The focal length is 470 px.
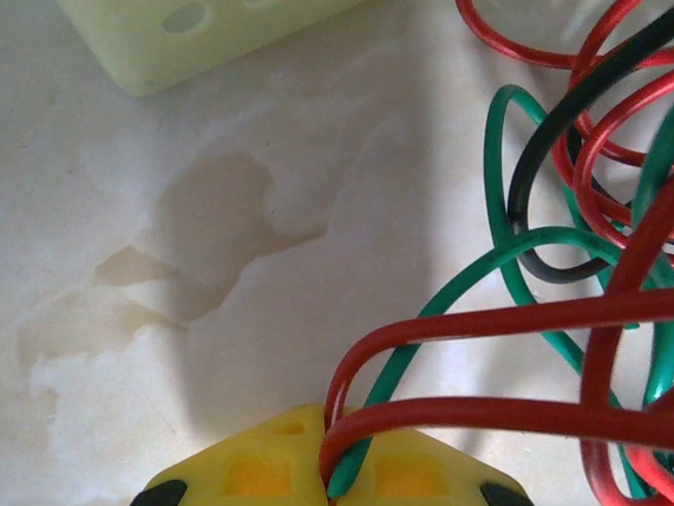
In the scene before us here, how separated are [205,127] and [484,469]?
81 mm

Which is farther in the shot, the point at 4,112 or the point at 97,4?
the point at 4,112

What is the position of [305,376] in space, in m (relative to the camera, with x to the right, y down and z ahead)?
(-0.007, 0.025, 0.095)

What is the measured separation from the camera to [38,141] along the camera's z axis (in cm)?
9.1

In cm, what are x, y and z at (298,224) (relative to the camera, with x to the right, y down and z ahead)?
(-0.8, -0.6, 9.8)

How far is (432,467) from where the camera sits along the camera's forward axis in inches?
2.72

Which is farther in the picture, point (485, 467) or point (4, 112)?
point (4, 112)

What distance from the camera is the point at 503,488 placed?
0.062m

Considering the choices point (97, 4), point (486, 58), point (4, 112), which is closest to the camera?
point (97, 4)

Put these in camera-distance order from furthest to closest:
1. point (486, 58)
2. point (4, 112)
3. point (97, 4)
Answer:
point (486, 58) > point (4, 112) > point (97, 4)

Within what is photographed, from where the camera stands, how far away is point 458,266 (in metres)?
0.104

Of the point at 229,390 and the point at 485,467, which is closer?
the point at 485,467

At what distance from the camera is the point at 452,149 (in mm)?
107

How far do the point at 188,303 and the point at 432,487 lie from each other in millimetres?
56

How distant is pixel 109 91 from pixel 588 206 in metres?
0.098

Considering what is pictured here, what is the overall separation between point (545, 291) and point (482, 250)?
18mm

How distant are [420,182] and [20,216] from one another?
0.269 ft

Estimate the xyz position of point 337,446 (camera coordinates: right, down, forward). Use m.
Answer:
(0.000, 0.026, 0.063)

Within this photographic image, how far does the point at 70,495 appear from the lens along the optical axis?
0.278 ft

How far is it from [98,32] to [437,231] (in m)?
0.074

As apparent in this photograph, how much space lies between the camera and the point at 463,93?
109 millimetres

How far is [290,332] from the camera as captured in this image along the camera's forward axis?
0.313 feet

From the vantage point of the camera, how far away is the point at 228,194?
9.6 cm
